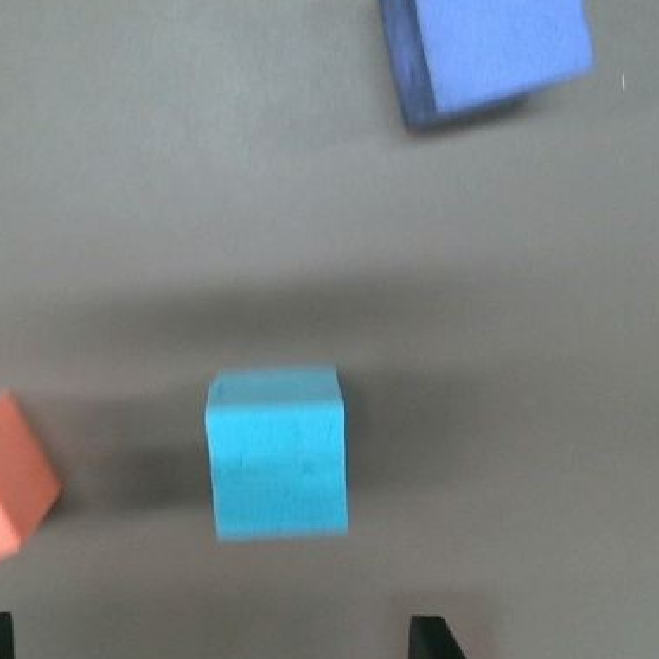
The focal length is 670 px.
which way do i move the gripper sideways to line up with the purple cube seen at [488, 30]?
right

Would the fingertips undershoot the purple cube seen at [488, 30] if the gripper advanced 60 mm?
yes

